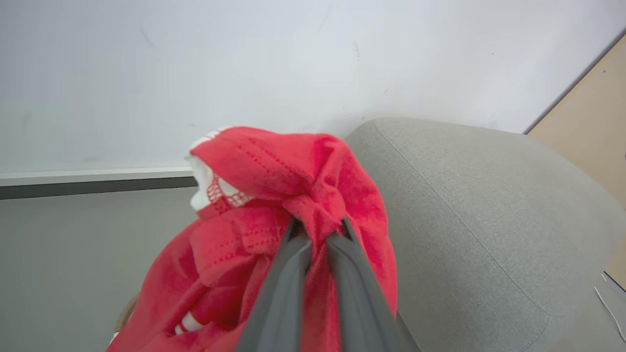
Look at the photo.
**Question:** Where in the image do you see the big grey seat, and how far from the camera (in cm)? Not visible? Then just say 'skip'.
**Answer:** column 480, row 206, 42.9 centimetres

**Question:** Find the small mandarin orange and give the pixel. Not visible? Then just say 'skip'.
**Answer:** skip

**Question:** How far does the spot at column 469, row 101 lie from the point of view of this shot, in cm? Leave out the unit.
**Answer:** 92.6

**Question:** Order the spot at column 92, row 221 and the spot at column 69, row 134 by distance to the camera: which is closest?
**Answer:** spot at column 69, row 134

